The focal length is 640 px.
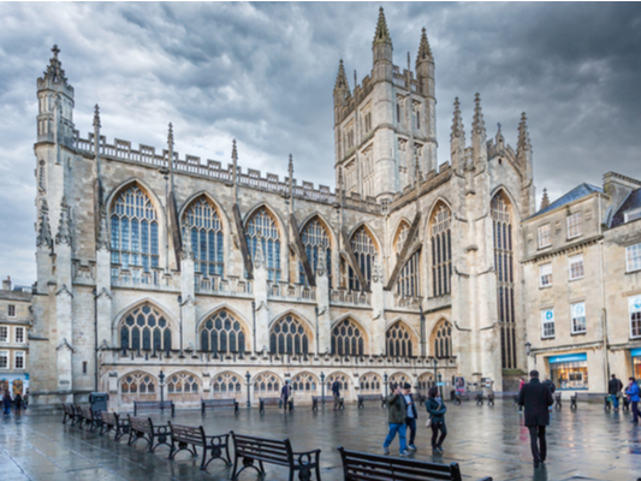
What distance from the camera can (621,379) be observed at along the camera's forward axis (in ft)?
90.4

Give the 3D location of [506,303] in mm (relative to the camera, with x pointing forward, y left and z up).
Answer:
(37878, -11142, -3769)

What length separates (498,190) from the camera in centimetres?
3938

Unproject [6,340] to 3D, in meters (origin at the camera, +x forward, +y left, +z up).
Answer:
(56.34, 27.03, -8.66)

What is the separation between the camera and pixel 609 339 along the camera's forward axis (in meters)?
28.2

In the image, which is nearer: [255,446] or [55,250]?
[255,446]

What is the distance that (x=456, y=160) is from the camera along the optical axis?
38.6m

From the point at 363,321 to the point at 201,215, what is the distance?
11.5m

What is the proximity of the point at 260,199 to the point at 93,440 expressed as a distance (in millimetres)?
26296

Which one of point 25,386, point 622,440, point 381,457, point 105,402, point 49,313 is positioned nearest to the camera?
point 381,457

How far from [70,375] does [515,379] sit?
77.4 feet

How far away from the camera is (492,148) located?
39675 mm

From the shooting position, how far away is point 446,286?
39.6 meters

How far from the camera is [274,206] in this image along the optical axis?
40.7m

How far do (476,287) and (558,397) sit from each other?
13553mm

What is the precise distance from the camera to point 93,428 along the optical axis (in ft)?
57.9

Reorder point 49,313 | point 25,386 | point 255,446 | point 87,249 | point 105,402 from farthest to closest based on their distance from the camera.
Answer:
point 25,386 → point 87,249 → point 49,313 → point 105,402 → point 255,446

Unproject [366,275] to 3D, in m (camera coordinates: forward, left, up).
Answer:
(43.88, -3.15, -2.43)

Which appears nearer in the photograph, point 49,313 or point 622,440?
point 622,440

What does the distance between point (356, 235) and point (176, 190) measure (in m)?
13.3

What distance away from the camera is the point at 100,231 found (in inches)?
1214

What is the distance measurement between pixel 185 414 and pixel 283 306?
1126 centimetres

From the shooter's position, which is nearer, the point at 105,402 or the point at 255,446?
the point at 255,446
